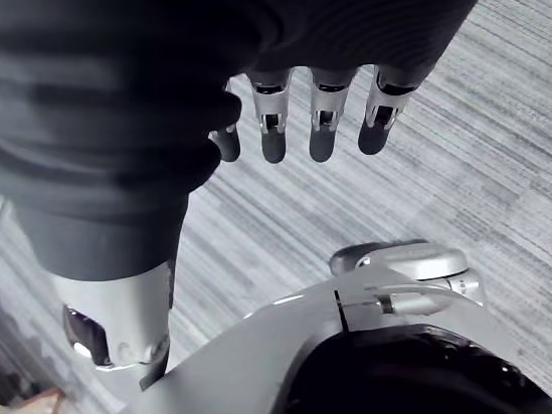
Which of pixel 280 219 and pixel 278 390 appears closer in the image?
pixel 278 390

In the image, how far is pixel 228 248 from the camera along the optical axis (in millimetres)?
632

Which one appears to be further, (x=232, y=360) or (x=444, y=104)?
(x=444, y=104)

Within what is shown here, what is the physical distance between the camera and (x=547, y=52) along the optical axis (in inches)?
19.87

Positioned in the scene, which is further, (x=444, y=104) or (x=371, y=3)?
(x=444, y=104)

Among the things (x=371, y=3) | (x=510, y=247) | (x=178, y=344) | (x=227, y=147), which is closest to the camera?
(x=371, y=3)

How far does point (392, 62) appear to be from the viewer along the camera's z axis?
0.10 metres

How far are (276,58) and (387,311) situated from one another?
0.479 feet

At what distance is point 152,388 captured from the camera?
84 millimetres

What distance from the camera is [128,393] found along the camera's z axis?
3.45 inches

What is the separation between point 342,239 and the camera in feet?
1.88

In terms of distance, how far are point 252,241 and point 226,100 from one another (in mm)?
562

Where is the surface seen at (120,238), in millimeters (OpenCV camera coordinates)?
(-33, 7, 64)

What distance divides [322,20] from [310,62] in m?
0.02

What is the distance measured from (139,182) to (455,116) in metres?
0.61

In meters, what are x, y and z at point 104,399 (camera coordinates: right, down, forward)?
(-0.407, 0.457, 0.694)

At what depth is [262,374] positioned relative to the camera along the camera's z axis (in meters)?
0.09

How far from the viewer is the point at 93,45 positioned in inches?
1.74

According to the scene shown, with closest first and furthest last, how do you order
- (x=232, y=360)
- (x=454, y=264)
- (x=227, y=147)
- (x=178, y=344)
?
(x=232, y=360) → (x=227, y=147) → (x=454, y=264) → (x=178, y=344)

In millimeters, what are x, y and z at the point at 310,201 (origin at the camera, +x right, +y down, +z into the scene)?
(68, -10, 595)

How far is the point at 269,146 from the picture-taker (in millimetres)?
187

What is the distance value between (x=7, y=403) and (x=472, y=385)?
114.6cm

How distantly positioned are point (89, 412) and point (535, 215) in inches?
40.22
